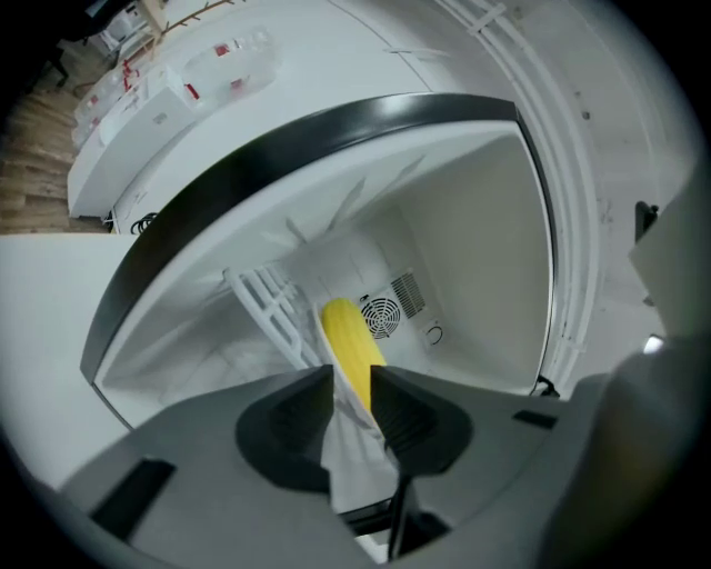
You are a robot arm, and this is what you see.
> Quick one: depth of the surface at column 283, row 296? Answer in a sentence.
The estimated depth of the surface at column 283, row 296 from the camera is 15.5 centimeters.
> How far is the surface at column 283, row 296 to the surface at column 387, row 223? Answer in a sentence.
The actual distance between the surface at column 283, row 296 and the surface at column 387, row 223 is close to 20.4 centimeters.
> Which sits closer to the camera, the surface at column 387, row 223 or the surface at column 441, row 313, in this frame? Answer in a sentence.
In the depth comparison of the surface at column 387, row 223 and the surface at column 441, row 313, the closer one is the surface at column 387, row 223.
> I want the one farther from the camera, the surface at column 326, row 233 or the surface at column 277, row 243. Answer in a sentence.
Ranking the surface at column 326, row 233 and the surface at column 277, row 243 by depth, the farther comes out as the surface at column 326, row 233.
